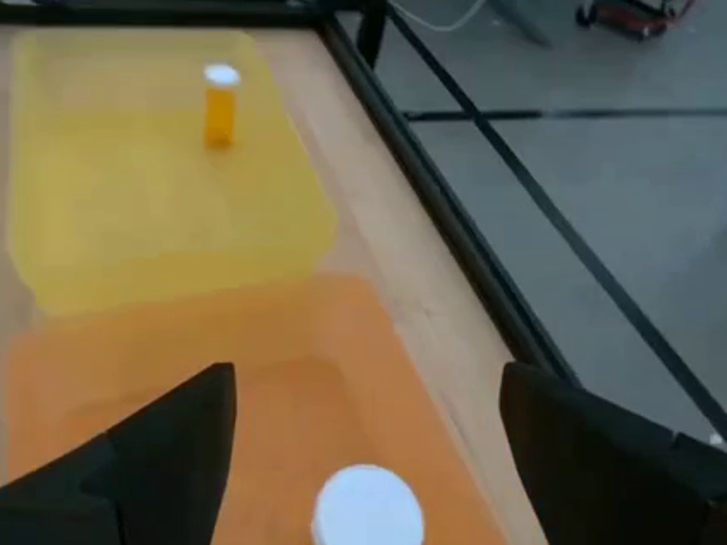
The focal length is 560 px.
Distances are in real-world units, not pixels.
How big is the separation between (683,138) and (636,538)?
288.8cm

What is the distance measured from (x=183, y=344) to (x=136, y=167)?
179mm

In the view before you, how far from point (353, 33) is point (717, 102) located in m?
2.83

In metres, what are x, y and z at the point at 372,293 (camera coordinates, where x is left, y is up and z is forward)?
(-0.004, -0.011, 0.307)

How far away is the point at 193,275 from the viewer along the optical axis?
0.31 meters

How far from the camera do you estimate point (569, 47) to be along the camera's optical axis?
2.98 meters

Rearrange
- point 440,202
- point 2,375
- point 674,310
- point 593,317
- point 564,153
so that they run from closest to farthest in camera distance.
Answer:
1. point 2,375
2. point 440,202
3. point 593,317
4. point 674,310
5. point 564,153

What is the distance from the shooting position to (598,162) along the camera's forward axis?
2273 millimetres

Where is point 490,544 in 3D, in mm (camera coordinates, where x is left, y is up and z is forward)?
(-65, -141, 292)

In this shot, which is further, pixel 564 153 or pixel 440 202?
pixel 564 153

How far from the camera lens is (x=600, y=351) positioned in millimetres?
1582

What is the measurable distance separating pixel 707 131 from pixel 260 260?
2.88 metres

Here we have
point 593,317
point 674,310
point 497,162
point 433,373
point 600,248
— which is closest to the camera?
point 433,373

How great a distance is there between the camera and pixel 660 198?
2186 mm

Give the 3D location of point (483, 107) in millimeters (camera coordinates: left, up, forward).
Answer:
(-486, 676, 2360)

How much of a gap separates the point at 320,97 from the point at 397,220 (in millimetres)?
182

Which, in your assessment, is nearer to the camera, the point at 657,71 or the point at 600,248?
the point at 600,248

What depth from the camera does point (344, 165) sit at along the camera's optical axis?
489 mm

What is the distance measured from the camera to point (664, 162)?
2.38 m

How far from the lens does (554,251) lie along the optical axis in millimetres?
1829

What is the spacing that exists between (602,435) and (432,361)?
0.29 meters

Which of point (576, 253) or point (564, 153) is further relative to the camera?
point (564, 153)

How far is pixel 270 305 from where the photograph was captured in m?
0.35
